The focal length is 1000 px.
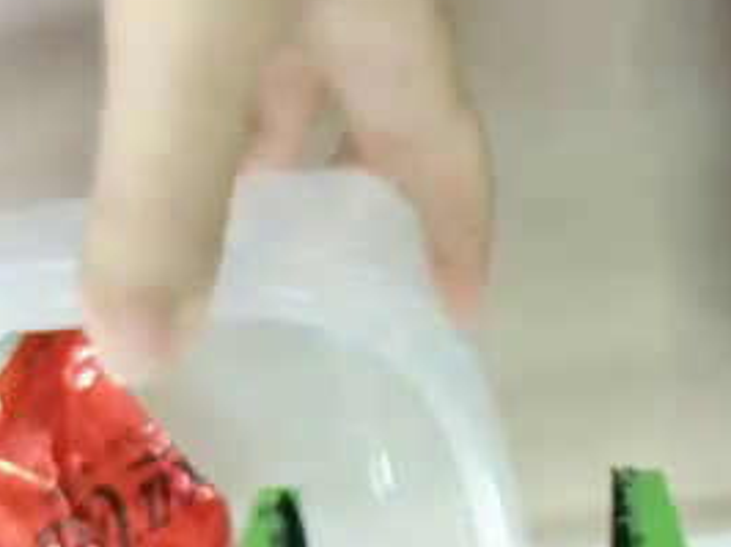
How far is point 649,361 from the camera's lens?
15.57 inches

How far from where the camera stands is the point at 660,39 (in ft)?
1.124

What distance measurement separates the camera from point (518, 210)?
37.4 cm

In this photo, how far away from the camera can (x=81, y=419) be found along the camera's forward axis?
0.845ft

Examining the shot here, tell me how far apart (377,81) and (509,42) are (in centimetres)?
15.9

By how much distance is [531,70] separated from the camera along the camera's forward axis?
13.85 inches

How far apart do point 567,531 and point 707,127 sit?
0.193 meters

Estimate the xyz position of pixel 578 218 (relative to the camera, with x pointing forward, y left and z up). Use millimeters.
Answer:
(373, -81, 21)

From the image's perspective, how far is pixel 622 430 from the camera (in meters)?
0.410

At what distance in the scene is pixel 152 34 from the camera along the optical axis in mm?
164

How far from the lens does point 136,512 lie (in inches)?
10.48

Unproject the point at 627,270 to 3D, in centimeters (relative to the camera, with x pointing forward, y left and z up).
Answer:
(38.0, -10.2, 0.1)

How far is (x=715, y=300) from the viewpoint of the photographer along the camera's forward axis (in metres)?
0.381

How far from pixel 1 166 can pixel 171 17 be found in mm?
251

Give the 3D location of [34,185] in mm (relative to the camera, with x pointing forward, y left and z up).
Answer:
(389, 134, 36)
